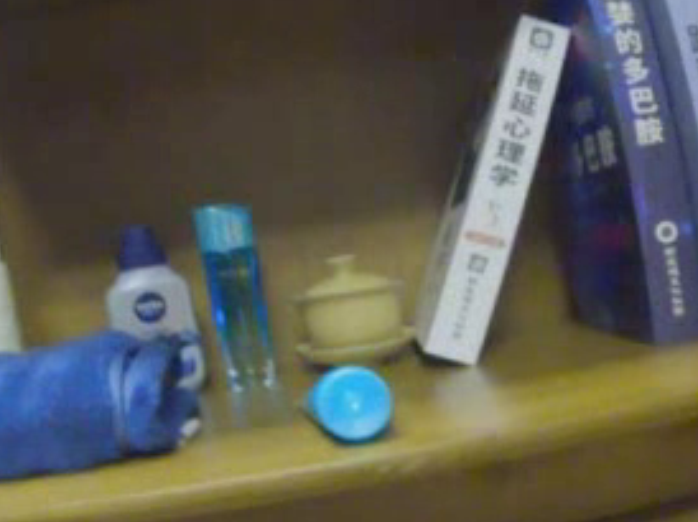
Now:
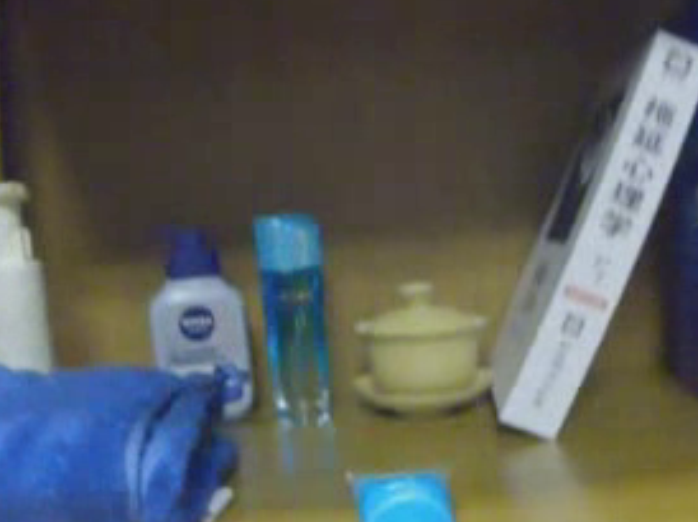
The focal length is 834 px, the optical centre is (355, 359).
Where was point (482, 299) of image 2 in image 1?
[401, 267]
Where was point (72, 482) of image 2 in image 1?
[65, 403]
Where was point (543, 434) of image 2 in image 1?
[465, 360]
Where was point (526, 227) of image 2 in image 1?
[432, 204]
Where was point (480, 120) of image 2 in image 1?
[381, 116]
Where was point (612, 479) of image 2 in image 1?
[527, 377]
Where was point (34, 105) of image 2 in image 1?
out of view
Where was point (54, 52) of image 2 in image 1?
[0, 84]
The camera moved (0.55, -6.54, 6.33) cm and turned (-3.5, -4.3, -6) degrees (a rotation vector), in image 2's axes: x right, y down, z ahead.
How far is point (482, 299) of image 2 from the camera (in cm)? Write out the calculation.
Same point in image 1: (401, 267)
Lens distortion: too large to triangulate
Estimated depth ~ 59.6 cm
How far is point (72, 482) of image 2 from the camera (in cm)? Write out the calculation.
Same point in image 1: (65, 403)
Lens distortion: too large to triangulate
Estimated depth ~ 30.3 cm
